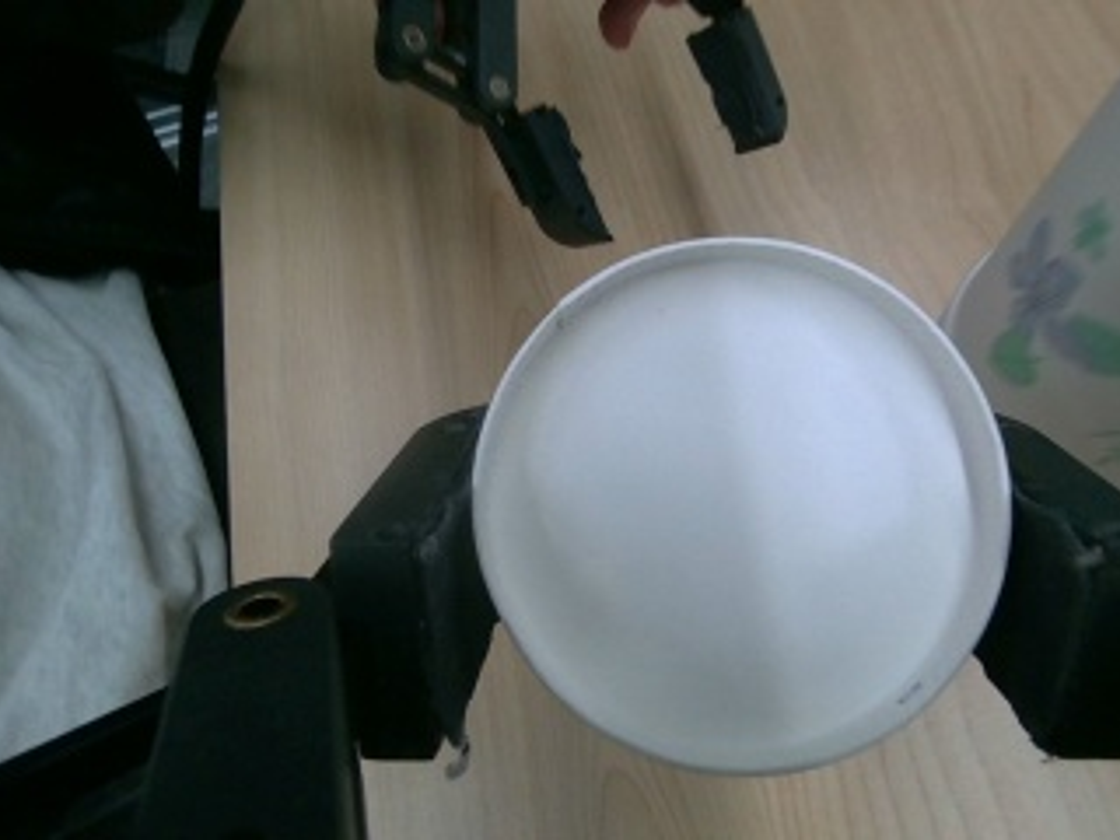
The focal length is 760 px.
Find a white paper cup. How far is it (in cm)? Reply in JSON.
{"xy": [743, 474], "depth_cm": 8.0}
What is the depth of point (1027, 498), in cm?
7.8
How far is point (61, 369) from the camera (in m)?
0.32
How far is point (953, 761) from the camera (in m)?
0.23
